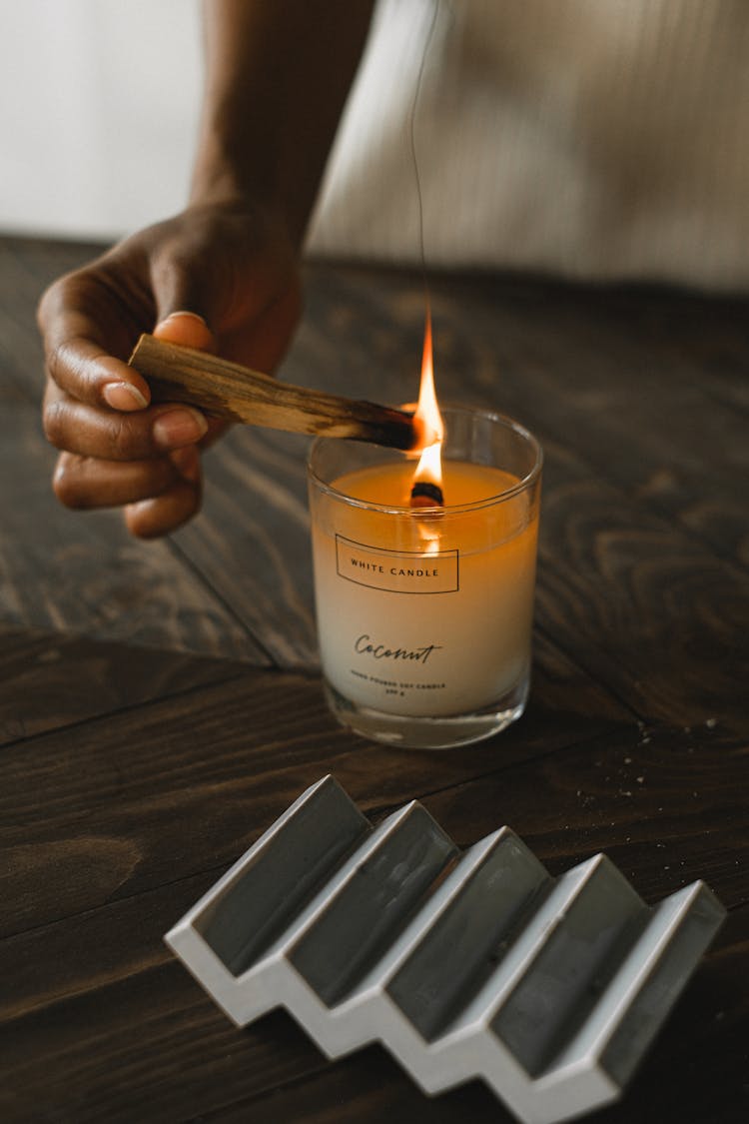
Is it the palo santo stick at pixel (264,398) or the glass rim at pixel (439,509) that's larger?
The palo santo stick
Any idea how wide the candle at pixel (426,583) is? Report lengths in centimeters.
About 7 cm
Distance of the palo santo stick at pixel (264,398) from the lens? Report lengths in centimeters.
About 62 cm
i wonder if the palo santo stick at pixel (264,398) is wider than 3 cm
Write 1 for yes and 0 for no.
0
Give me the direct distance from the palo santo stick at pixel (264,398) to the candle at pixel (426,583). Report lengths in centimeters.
About 8 cm
